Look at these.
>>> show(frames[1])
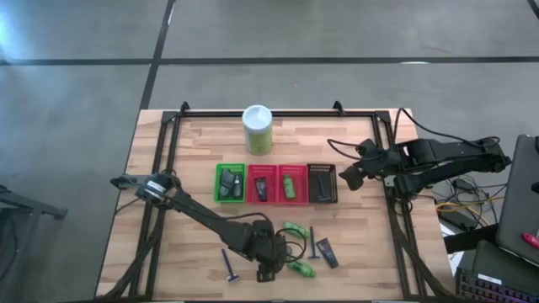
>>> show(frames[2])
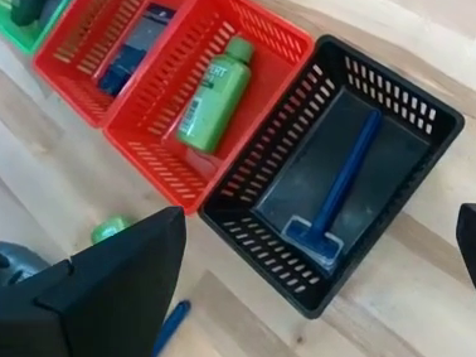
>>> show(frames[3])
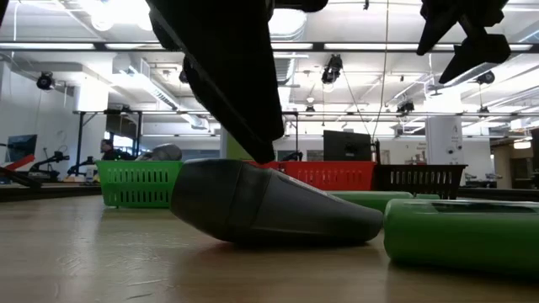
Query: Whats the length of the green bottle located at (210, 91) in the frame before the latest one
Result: About 3.9in.
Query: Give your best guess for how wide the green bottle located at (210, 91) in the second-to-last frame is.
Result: About 1.4in.
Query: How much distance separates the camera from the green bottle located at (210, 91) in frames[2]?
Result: About 13.2in.
